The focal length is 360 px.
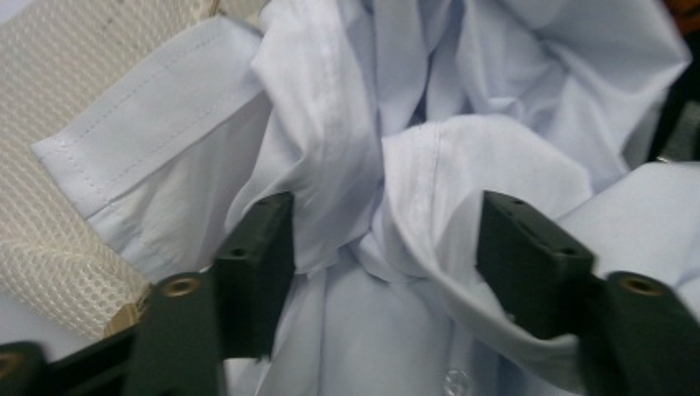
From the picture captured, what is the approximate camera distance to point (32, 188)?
183 mm

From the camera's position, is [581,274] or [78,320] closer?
[581,274]

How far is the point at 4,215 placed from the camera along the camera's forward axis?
173 mm

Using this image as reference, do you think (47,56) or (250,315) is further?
(47,56)

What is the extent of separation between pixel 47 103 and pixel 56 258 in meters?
0.121

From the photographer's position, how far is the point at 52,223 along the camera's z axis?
17.1 centimetres

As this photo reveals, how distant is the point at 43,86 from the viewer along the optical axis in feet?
0.754

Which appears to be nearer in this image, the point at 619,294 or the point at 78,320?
the point at 619,294

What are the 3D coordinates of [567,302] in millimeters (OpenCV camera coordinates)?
(44, 21, 72)

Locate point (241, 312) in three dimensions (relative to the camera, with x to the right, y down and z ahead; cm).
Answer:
(-2.1, 2.2, 7.0)

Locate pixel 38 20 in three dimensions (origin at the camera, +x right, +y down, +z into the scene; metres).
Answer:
(-0.227, -0.130, 0.260)

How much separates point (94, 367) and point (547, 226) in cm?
9.3

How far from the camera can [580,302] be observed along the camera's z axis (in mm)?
72

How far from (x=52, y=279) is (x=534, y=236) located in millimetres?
188

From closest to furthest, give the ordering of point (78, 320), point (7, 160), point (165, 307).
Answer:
point (165, 307)
point (78, 320)
point (7, 160)

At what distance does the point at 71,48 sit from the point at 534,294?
1.044 ft

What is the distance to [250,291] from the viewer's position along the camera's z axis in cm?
7.0

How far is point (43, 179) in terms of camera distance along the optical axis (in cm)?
18.7

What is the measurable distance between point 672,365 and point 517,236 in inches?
1.41

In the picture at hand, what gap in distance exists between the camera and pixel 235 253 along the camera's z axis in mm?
72

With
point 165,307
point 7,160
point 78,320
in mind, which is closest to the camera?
point 165,307

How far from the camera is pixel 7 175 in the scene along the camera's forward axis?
0.191 metres

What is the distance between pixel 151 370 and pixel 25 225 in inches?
6.87
